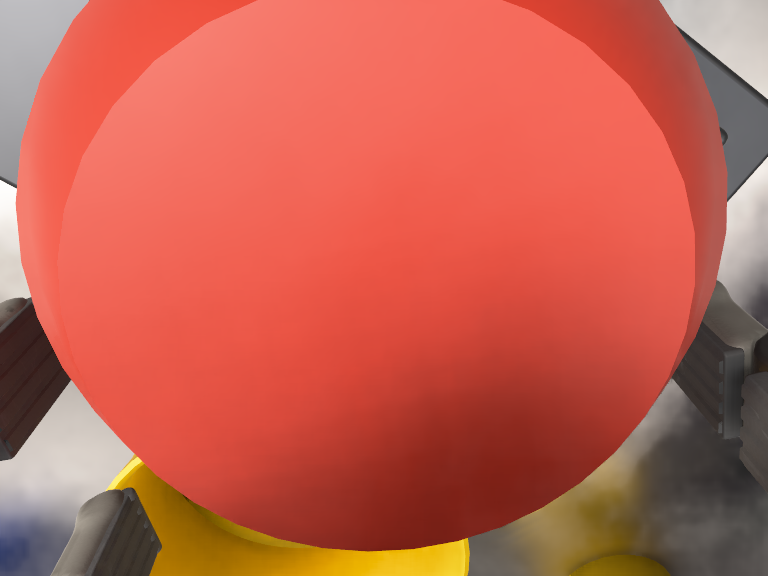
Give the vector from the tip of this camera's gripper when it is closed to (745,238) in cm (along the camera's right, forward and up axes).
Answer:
(12.9, 8.0, 3.8)

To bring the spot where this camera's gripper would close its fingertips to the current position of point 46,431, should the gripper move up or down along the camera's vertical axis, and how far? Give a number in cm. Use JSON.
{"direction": "down", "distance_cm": 3.5}

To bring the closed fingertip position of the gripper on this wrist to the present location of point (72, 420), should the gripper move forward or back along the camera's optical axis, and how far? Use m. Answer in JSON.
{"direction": "forward", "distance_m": 0.103}

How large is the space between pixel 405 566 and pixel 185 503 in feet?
0.304

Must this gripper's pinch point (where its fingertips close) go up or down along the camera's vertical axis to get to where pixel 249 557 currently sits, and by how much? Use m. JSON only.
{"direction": "down", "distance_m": 0.091}

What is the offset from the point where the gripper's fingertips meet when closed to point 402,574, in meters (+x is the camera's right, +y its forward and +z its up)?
(0.009, 0.098, -0.088)

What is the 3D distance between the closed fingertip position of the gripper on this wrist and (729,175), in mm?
105

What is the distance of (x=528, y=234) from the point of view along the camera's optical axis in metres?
0.070

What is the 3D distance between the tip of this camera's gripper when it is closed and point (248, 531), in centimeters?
16.1

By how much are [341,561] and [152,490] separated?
8.4cm

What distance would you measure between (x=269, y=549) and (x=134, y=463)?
11.2cm

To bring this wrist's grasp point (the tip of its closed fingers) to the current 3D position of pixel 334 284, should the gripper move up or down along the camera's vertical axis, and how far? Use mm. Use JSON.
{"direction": "up", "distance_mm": 21}

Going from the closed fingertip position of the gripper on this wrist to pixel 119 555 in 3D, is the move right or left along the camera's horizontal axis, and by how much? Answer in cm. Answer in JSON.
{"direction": "left", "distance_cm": 5.8}

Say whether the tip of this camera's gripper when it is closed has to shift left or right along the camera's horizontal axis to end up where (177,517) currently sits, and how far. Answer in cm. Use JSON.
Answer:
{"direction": "left", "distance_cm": 7.9}

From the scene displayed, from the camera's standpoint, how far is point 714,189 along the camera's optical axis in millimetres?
77

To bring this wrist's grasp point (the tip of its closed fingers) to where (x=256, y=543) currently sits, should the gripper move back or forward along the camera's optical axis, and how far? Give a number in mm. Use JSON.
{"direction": "forward", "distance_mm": 129}

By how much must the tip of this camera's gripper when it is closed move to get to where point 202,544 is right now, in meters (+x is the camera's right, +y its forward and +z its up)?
(-0.071, 0.112, -0.082)

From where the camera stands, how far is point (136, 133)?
0.064 meters

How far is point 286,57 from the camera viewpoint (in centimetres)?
6.2

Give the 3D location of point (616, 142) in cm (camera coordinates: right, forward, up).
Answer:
(2.3, 6.6, 1.5)
